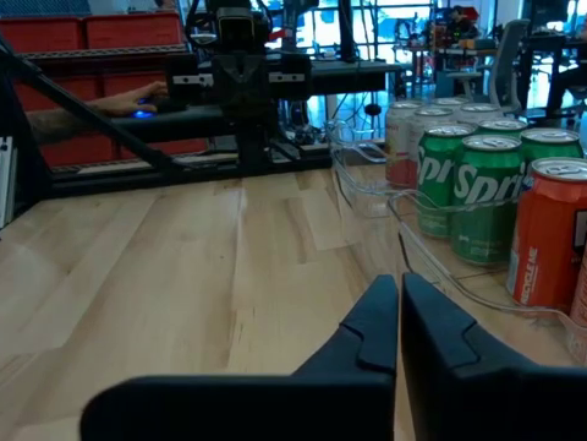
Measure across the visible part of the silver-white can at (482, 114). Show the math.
Actual size ≈ 6.0 cm
Endpoints: (456, 114), (503, 114)
Size in pixels = 503 - 456 = 47 px
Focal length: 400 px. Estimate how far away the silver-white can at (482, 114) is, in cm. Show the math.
Depth = focal length * actual size / size in pixels = 400 * 6.0 / 47 = 51.1 cm
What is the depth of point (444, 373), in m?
0.061
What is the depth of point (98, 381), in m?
0.301
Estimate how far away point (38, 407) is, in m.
0.283
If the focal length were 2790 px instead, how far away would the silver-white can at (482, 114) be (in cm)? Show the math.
Depth = focal length * actual size / size in pixels = 2790 * 6.0 / 47 = 356.2 cm
